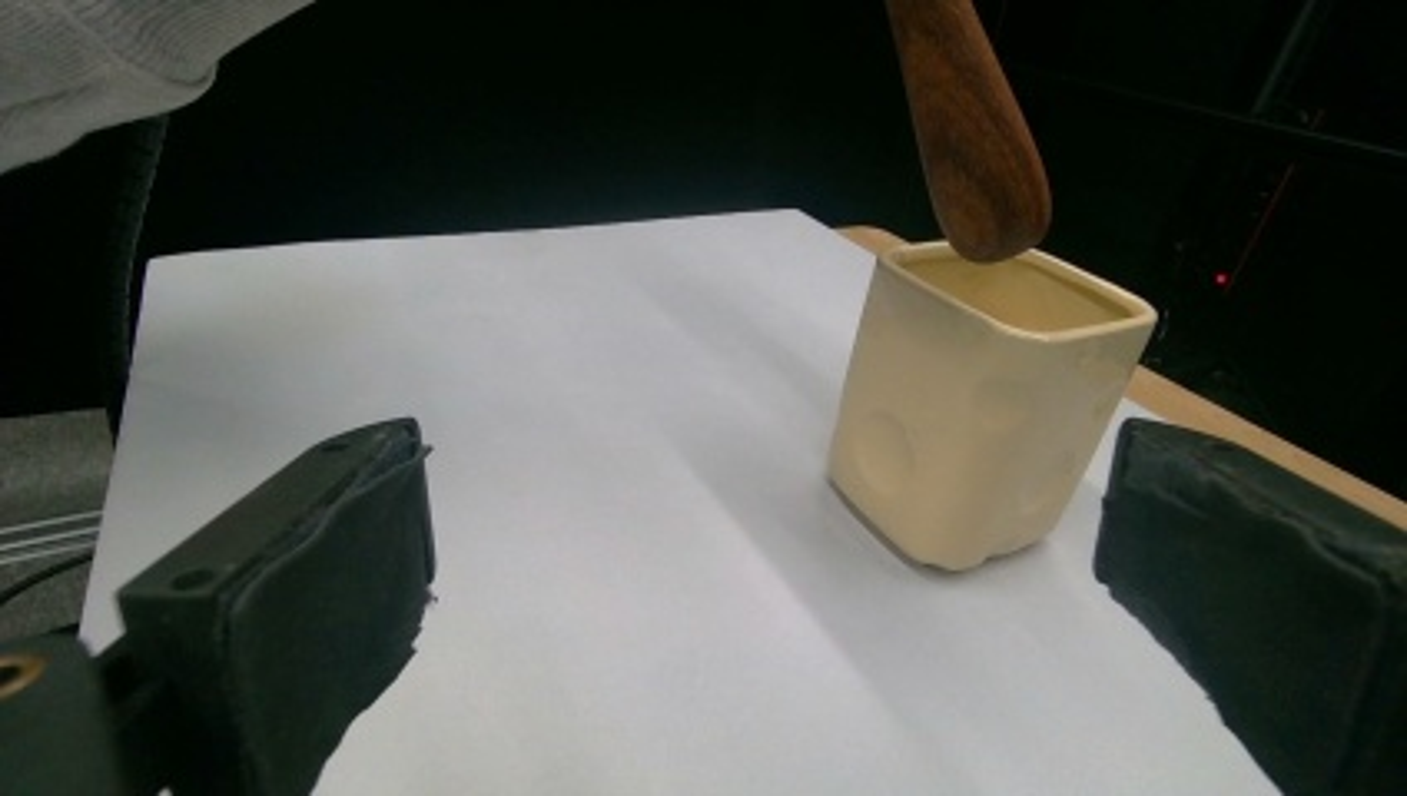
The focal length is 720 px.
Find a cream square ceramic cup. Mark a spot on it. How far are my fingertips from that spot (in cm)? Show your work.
Where the fingertips would meet: at (759, 439), depth ≈ 11.2 cm
Cream square ceramic cup: at (1000, 346), depth ≈ 22.9 cm
Ahead = object depth - fingertip depth = 22.9 - 11.2 = 11.7 cm
Right of the fingertips ≈ 8.6 cm
Down from the fingertips ≈ -2.3 cm
Total distance = sqrt(ahead^2 + right^2 + down^2) = sqrt(11.7^2 + 8.6^2 + (-2.3)^2) = 14.7 cm
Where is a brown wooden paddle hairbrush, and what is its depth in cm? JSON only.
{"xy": [990, 190], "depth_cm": 20.4}
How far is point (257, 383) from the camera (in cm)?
34.5
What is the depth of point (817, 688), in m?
0.235
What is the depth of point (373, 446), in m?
0.081
